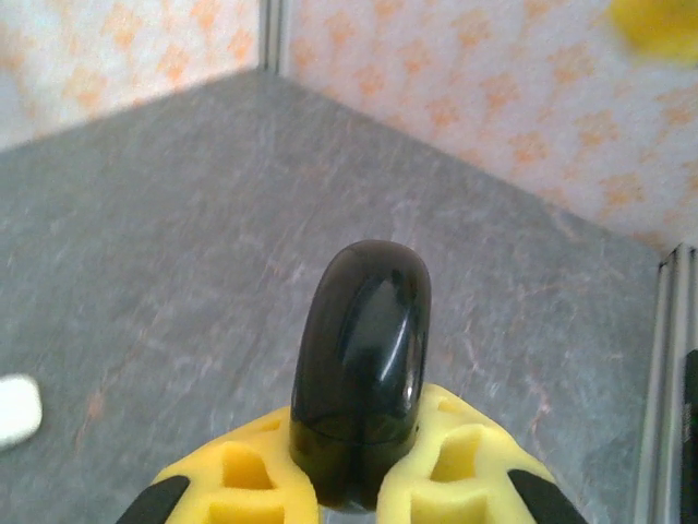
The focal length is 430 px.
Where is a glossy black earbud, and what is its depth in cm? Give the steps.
Pixel: (360, 371)
Edges: (297, 366), (421, 383)
Span in pixels = sqrt((421 - 297)^2 + (383 - 366)^2) = 125 px
True span: about 1.9 cm
Depth = focal length * true span / span in pixels = 430 * 1.9 / 125 = 6.5 cm
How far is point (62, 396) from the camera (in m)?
0.307
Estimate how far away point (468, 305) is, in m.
0.440
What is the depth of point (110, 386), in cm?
31.8
